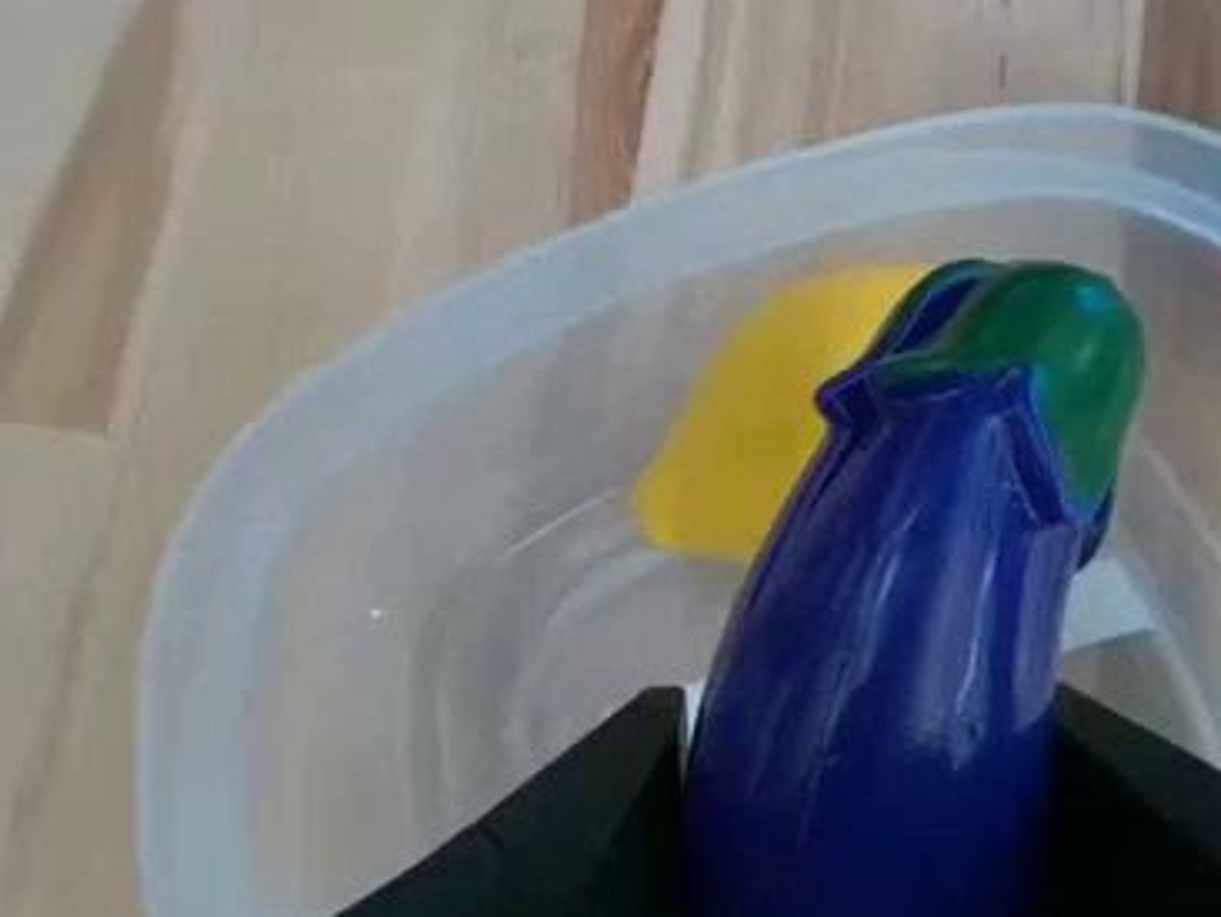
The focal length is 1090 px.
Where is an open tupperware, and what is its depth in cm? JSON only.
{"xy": [278, 578], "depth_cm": 18.6}
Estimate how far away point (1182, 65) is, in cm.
18.4
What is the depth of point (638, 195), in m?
0.192
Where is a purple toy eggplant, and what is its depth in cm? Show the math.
Position in the image: (895, 761)
Opposite edges: (727, 622), (1055, 682)
Apparent span = √((1055 - 727)² + (682 - 622)²) = 333 px
Physical span ≈ 2.8 cm
Distance = focal length × physical span / apparent span = 1090 × 2.8 / 333 = 9.2 cm
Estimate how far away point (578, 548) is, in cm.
18.0
